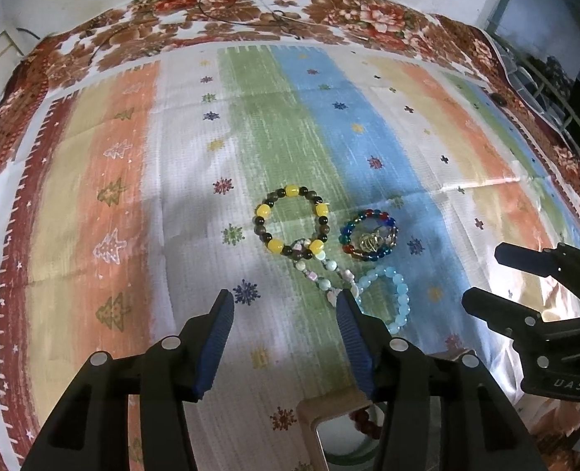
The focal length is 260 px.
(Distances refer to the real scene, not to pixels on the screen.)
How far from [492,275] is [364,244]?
198 mm

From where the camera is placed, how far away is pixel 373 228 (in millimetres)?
262

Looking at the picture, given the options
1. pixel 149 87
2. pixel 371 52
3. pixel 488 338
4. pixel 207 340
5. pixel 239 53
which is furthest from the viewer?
pixel 371 52

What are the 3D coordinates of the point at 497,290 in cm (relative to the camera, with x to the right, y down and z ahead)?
(27.2, 7.3, 24.4)

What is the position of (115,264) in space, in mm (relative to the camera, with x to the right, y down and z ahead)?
(-170, 29, 205)

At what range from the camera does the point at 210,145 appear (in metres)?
0.279

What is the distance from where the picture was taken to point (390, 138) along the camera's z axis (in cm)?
33.0

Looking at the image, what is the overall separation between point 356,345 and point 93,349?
23.0 centimetres

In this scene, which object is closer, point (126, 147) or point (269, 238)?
point (269, 238)

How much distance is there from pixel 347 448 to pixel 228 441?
0.103 meters

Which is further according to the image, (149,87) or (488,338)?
(149,87)

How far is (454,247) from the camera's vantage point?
267 mm

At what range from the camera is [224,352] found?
19.0 cm

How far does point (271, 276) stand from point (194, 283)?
70 mm

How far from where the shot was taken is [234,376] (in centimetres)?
18.3

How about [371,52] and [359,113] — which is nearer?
[359,113]

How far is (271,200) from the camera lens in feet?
0.843

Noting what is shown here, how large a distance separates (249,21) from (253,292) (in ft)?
2.192

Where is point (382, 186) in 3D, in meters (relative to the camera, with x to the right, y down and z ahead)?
(0.111, -0.059, 0.289)

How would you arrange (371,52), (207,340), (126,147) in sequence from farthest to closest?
(371,52), (126,147), (207,340)

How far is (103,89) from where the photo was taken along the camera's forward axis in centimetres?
31.7

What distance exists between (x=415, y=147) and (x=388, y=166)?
3.15 inches

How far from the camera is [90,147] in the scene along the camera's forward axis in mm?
260
